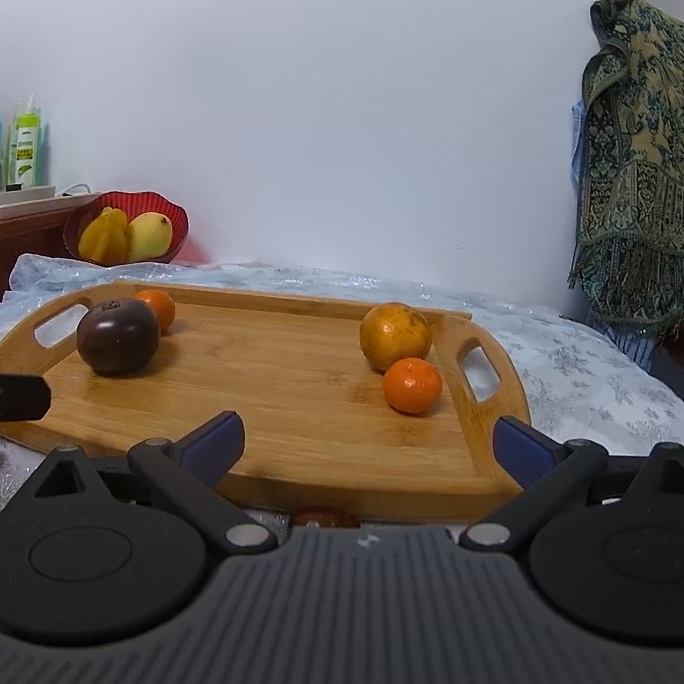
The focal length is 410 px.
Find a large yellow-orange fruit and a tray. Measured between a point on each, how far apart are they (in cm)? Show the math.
Large yellow-orange fruit: pixel (394, 332), depth ≈ 28.1 cm
Tray: pixel (284, 362), depth ≈ 29.9 cm
Difference across the image ≈ 8.3 cm
Depth difference = 29.9 − 28.1 = 1.8 cm
Straight-line distance = √(difference across the image² + depth difference²) = √(8.3² + 1.8²) = 8.5 cm
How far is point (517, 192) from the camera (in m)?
0.690
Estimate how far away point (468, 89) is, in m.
0.636
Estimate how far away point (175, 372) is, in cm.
26.4
